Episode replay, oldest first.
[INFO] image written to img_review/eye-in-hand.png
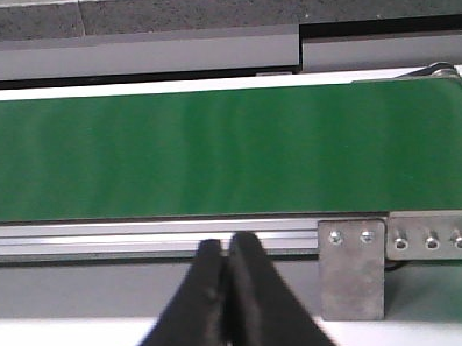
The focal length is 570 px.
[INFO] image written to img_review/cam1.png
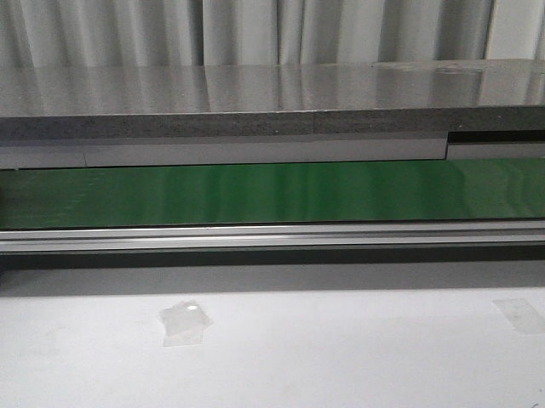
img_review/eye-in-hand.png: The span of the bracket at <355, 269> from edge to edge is three centimetres.
